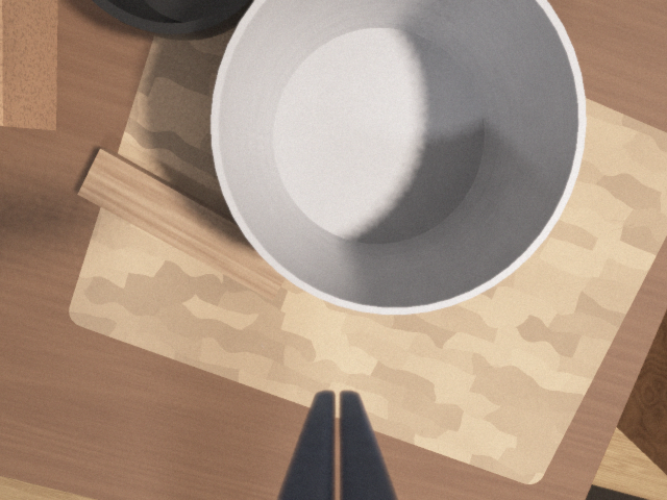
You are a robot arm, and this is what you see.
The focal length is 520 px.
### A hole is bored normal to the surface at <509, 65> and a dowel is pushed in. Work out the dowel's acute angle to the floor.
9°

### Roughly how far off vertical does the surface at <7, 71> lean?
1°

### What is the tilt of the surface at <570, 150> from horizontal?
88°

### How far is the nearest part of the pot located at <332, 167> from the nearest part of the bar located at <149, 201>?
0.6 in

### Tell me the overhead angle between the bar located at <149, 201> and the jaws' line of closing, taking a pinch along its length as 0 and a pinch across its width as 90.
30°

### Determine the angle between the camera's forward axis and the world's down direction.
11°

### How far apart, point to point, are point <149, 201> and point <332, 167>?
4.1 in

